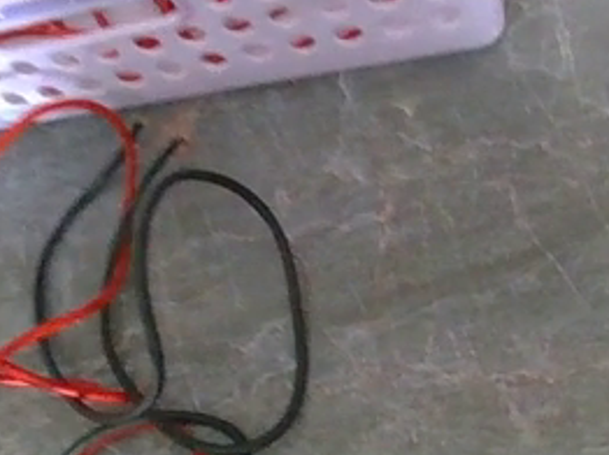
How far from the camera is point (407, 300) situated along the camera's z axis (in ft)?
0.839

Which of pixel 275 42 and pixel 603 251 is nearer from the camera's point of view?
pixel 603 251

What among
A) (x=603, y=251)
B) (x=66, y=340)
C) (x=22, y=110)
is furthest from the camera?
(x=22, y=110)

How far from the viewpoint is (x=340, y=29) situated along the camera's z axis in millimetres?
270

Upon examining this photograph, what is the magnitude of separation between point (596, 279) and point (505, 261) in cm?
2.5

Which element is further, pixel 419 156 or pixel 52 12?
pixel 419 156

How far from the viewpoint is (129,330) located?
0.931ft

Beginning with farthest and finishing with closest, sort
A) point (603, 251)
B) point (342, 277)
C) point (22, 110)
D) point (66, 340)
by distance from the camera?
point (22, 110) → point (66, 340) → point (342, 277) → point (603, 251)

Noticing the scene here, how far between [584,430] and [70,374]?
15.4 cm

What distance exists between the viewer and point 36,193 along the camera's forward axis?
31.9cm

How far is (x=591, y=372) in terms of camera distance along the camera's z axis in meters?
0.231

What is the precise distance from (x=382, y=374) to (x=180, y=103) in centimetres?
12.3

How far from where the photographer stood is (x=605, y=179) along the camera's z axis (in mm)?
250

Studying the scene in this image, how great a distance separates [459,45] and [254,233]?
85 mm

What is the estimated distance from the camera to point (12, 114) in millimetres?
318

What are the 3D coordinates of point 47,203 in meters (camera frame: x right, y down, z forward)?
(-0.089, -0.009, 0.316)

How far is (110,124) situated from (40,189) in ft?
0.109

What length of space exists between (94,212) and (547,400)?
0.526ft

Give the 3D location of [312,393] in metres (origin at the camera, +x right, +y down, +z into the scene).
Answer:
(0.002, 0.046, 0.255)

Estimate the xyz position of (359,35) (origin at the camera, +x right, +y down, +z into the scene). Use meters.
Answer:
(0.016, -0.058, 0.273)

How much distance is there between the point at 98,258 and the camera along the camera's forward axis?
11.74 inches

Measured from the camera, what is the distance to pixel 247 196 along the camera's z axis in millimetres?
286

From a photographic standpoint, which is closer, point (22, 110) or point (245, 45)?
point (245, 45)
